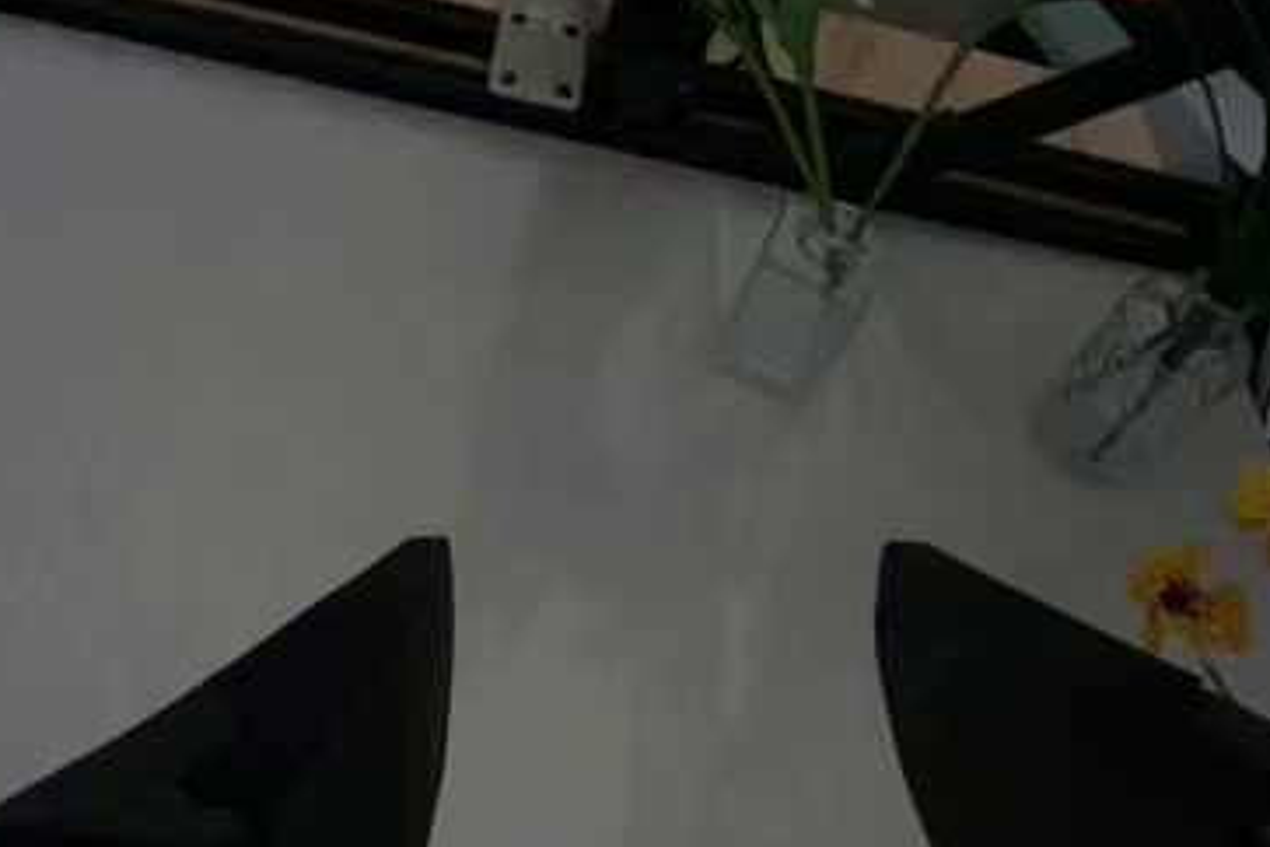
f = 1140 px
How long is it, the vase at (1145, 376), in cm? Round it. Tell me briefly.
Taking its longest dimension, the vase at (1145, 376) measures about 11cm.
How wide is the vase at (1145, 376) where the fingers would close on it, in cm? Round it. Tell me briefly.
The vase at (1145, 376) is roughly 6cm across.
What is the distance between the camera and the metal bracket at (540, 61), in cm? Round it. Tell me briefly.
In this image, the depth of the metal bracket at (540, 61) is roughly 62cm.
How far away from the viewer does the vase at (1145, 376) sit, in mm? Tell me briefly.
The distance between the lens and the vase at (1145, 376) is 520mm.
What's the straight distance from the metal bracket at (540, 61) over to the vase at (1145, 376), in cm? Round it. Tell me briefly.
Measured in 3D, the distance from the metal bracket at (540, 61) to the vase at (1145, 376) is 35cm.
